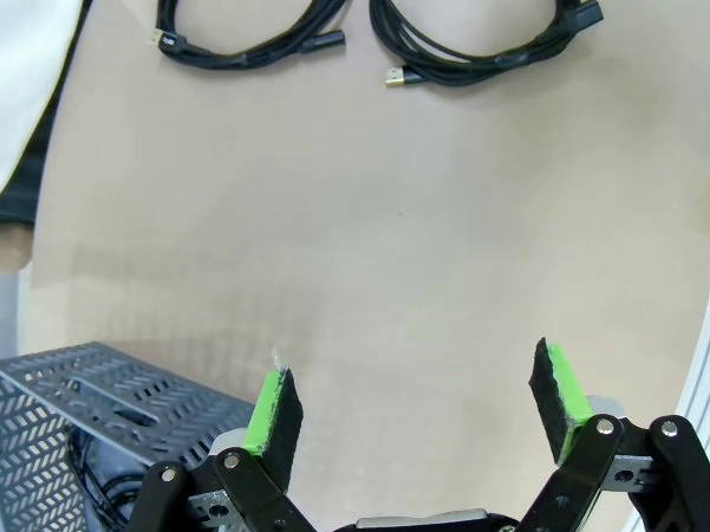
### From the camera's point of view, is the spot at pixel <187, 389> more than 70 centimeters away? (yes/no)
No.

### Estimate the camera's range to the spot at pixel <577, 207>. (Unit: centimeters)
26.8 centimeters.

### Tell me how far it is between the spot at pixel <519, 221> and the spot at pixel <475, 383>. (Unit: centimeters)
About 11.6 centimeters, straight-line.

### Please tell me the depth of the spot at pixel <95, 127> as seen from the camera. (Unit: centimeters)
32.2 centimeters from the camera.

